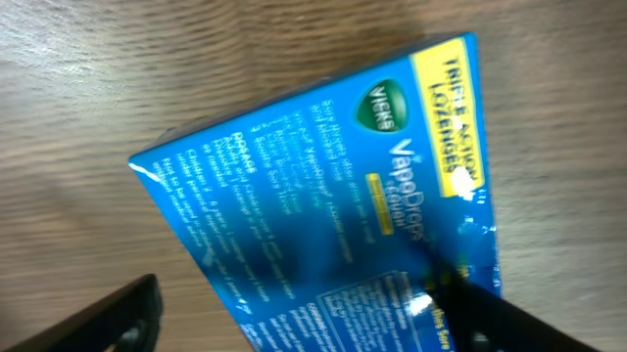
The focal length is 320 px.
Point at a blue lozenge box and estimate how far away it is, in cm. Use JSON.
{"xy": [304, 189], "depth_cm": 6.6}
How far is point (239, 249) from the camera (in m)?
0.073
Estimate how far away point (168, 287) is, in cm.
12.7
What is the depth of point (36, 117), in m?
0.099
